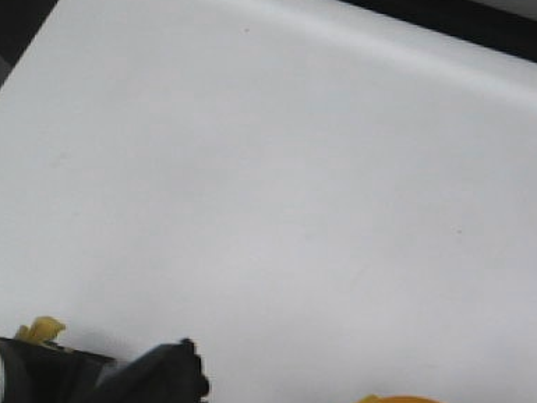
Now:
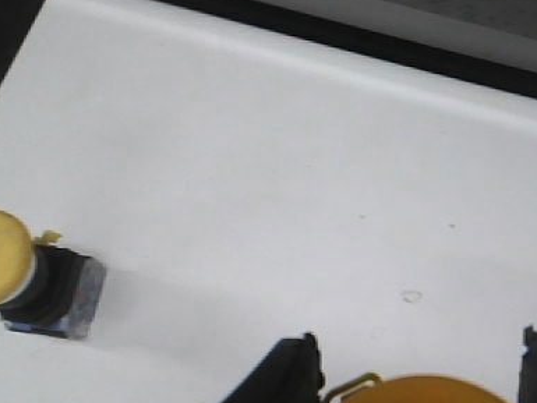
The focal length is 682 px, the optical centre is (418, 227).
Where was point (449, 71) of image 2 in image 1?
out of view
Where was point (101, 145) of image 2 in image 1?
[143, 177]
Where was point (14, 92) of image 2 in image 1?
[24, 89]
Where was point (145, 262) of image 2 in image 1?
hidden
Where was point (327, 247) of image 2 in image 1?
[485, 367]
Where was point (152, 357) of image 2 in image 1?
out of view
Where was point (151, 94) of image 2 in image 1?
[224, 103]
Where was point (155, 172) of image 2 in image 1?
[222, 224]
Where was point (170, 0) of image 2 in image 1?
out of view
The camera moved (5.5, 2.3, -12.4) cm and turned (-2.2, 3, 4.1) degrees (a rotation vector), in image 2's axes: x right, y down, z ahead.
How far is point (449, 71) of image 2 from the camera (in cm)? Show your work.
Same point in image 1: out of view, so can't triangulate
Depth ≈ 35.7 cm
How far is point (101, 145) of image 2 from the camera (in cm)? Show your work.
Same point in image 1: (143, 177)
Lens distortion: small
Corrected for the turn = (143, 177) rotated by (2.2, -3, -4.1) degrees = (96, 171)
Disparity in y = 171 − 145 = 26 px
Pixels from centre = 171 − 227 = -56 px
Depth = (focal length × move down − pixels from centre × move ahead) ÷ disparity = (682 × 2.3 − (-56) × (-12.4)) ÷ 26 = (1568.6 − 694.4) ÷ 26 = 874.2 ÷ 26 = 33.6 cm
